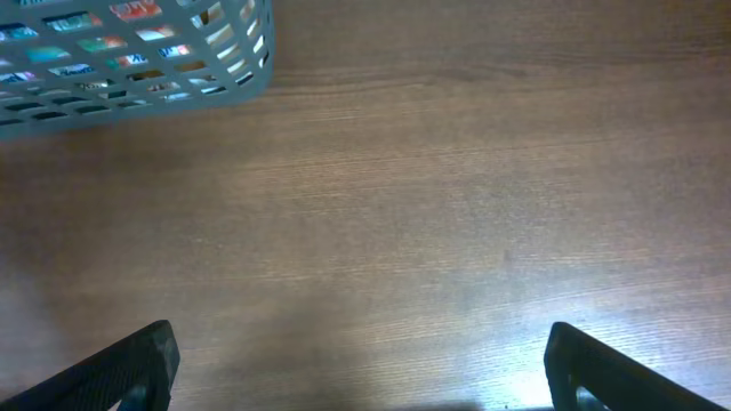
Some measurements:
Tell me the distance from the viewpoint to the surface at x=599, y=238. Answer in centimeters. Roughly is fine. About 34 centimetres.
Estimate the real-world distance between the surface at x=593, y=232 and the surface at x=298, y=364. Answer in centimeters. Roughly is fine. About 30 centimetres.
What's the camera's distance to the surface at x=406, y=19, in centimeters? Roughly is fine. About 38 centimetres.
